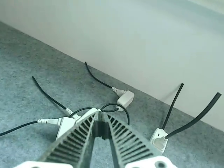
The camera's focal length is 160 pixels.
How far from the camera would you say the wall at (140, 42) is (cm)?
45.7
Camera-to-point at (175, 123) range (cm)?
50.0
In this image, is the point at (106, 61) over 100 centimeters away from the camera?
No
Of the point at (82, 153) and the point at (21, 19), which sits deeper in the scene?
point at (21, 19)
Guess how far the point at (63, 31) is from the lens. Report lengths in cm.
55.1
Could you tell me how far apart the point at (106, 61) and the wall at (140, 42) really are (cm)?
14.8
